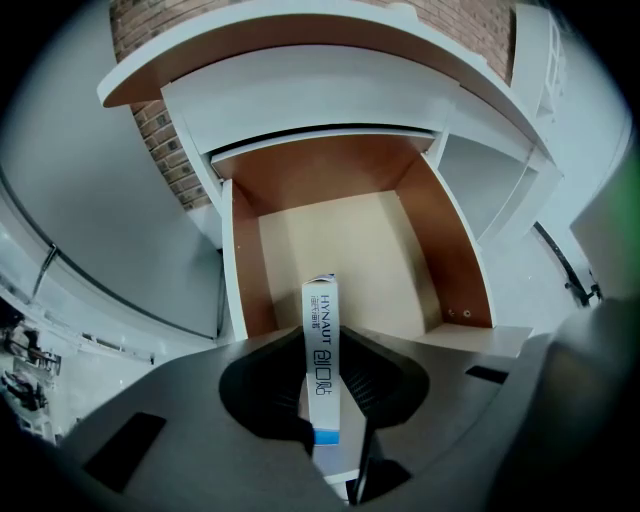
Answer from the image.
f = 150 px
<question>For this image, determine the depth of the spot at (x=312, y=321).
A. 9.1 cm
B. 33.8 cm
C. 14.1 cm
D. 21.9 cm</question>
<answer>A</answer>
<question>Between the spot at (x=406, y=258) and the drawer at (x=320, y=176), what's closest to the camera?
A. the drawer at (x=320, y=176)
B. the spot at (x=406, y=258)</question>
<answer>A</answer>
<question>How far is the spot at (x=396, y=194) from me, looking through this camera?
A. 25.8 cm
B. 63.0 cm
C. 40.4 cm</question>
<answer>A</answer>
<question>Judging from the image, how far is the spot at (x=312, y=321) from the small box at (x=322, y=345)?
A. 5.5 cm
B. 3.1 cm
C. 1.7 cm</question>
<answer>C</answer>
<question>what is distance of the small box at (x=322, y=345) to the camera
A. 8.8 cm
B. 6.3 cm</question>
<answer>A</answer>
